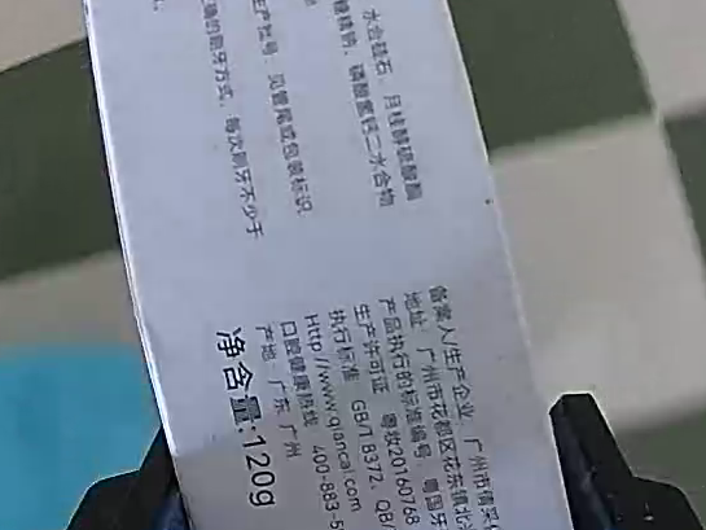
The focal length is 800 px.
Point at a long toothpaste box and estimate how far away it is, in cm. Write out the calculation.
Pixel: (288, 105)
Edge pixels: (158, 401), (524, 316)
Apparent span = √((524 − 158)² + (401 − 316)²) = 376 px
True span ≈ 4.8 cm
Depth = focal length × true span ÷ apparent span = 800 × 4.8 ÷ 376 = 10.2 cm
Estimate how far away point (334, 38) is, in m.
0.101
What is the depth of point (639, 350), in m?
0.210
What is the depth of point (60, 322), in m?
0.244
